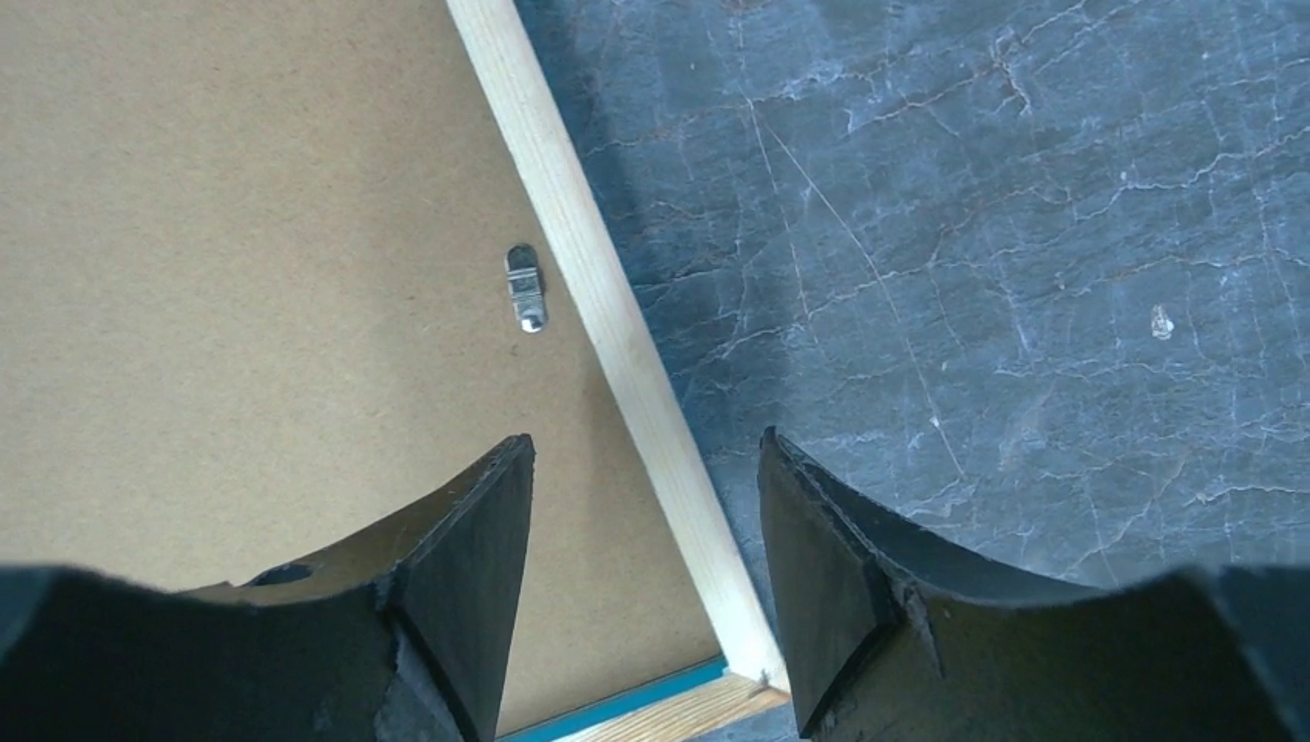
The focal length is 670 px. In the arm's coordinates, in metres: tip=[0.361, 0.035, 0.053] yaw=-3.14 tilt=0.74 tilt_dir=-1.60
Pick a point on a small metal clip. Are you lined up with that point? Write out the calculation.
Small metal clip: at (521, 262)
Spot straight below the gripper: (641, 415)
Gap right in the image ≈ -0.033 m
Gap up in the image ≈ 0.041 m
Image right, in the arm's axes = (cos(yaw), sin(yaw)) = (cos(-3.14), sin(-3.14)) = (-1.000, -0.002)
Image up, in the arm's axes = (-sin(yaw), cos(yaw)) = (0.002, -1.000)
Move = gap right * image right + gap up * image up = -0.033 * (-1.000, -0.002) + 0.041 * (0.002, -1.000) = (0.033, -0.041) m
Target = tip + move = (0.361, 0.035) + (0.033, -0.041) = (0.394, -0.006) m
Length of the move = sqrt(0.033^2 + (-0.041)^2) = 0.053 m
Lined up (within 0.02 m)? 0.053 >= 0.02, so no
